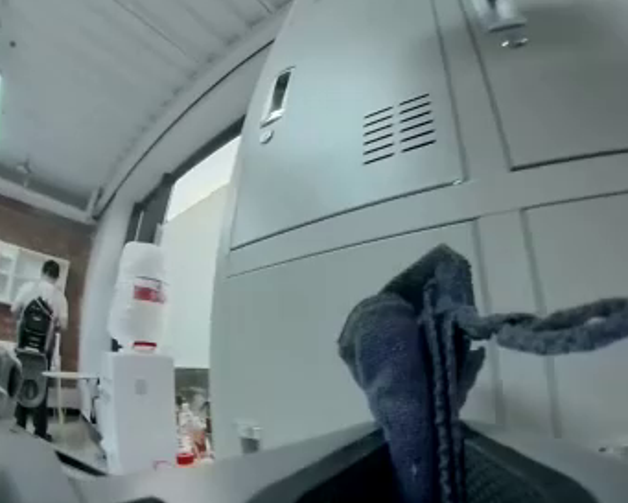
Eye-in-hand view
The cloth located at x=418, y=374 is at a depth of 0.078 meters.
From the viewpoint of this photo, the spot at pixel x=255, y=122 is 0.397 meters away.
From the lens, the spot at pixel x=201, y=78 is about 2.043 meters away.
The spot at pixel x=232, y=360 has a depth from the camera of 0.278 meters.
